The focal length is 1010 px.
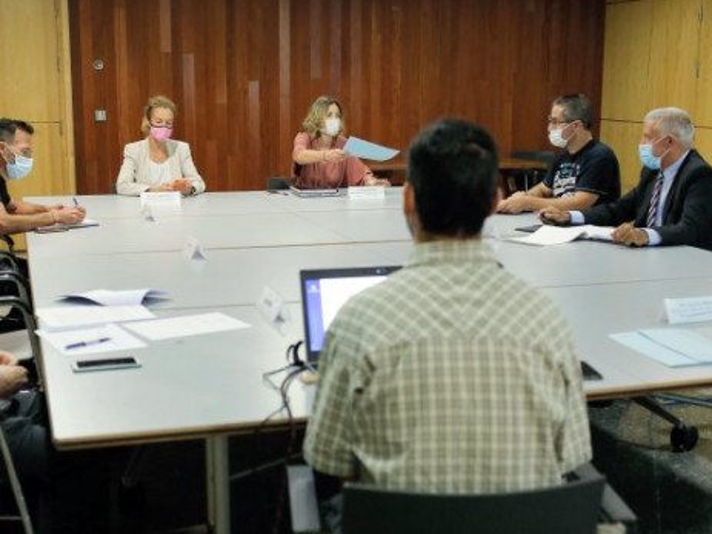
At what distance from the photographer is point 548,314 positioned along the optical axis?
167 cm

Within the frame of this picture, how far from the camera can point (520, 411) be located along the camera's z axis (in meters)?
1.60

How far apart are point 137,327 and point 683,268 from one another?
2.08 metres

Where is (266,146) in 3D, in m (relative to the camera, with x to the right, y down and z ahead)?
(-0.74, -0.99, 8.36)

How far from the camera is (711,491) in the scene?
3384mm

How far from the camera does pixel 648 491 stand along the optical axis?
338 centimetres

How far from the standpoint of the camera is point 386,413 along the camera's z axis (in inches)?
62.7

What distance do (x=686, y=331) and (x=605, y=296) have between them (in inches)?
18.9

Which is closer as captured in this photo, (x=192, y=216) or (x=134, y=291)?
(x=134, y=291)

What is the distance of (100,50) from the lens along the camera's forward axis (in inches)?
309

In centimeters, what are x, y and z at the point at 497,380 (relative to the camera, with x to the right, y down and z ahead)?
(22, 18, 159)

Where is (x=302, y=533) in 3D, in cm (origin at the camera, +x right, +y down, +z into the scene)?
(-9, 46, 174)

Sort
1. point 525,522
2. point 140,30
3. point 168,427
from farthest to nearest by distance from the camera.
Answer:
point 140,30, point 168,427, point 525,522

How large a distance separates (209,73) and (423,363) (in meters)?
6.86

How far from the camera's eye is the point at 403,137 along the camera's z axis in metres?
8.70

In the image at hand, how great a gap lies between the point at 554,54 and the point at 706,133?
1.75 m

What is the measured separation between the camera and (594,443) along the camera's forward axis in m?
3.80

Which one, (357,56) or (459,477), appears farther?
(357,56)

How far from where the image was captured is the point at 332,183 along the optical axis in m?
6.39

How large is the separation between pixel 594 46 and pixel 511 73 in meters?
0.83

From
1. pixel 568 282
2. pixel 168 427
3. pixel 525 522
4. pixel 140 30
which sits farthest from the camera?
pixel 140 30

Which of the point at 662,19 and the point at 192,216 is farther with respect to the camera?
the point at 662,19

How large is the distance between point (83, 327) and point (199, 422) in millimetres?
850
